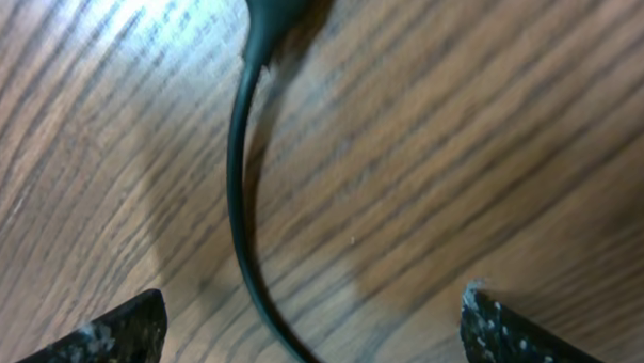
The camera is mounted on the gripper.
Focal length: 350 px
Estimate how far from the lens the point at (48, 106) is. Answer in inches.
3.7 inches

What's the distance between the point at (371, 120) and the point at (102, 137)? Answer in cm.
7.4 centimetres

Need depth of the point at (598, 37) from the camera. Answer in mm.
74 millimetres

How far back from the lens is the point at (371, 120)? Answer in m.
0.085 metres

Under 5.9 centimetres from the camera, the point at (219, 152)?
no

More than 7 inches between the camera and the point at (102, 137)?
no

